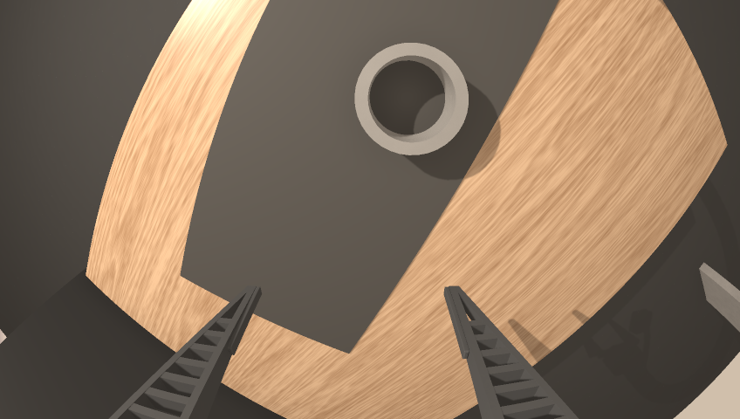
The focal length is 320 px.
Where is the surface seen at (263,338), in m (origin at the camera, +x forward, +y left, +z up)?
(0.431, 0.156, -0.189)

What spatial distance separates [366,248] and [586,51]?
34.6 cm

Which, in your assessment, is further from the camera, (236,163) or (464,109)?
(236,163)

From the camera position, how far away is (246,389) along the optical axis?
19.07 inches

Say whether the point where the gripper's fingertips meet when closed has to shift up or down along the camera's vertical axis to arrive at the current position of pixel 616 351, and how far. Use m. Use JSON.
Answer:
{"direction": "down", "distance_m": 0.805}

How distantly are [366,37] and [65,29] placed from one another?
1.64 m

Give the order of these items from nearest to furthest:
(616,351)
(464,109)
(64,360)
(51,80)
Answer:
1. (464,109)
2. (64,360)
3. (51,80)
4. (616,351)

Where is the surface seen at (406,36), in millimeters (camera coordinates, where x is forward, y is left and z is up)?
(283, -35, 169)

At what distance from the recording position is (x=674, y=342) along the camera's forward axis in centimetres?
140.1

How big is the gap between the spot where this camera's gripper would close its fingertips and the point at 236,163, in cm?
26.2

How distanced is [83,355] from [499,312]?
63.0cm

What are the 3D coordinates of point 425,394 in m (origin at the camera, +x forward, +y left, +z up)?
(0.468, -0.092, -0.305)

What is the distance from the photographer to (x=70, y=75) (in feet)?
3.00

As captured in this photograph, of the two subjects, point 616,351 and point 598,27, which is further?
point 616,351

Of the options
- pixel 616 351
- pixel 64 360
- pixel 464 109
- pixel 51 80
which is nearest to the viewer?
pixel 464 109

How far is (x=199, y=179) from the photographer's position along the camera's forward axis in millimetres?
345

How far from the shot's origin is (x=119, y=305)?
0.43 metres

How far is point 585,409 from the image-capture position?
1.61 metres

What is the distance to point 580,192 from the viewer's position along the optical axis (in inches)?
13.22

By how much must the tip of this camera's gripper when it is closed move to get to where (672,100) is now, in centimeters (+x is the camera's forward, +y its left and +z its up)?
(15.1, -41.8, 18.2)

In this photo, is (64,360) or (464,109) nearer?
(464,109)

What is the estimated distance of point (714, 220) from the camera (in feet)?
3.50

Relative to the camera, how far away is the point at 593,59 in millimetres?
278

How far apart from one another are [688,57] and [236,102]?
1.969 ft

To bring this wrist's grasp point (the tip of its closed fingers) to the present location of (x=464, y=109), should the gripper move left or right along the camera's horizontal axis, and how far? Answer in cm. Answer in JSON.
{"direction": "right", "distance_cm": 9.0}

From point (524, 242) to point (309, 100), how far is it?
11.67 inches

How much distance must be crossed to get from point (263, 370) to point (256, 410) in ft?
0.38
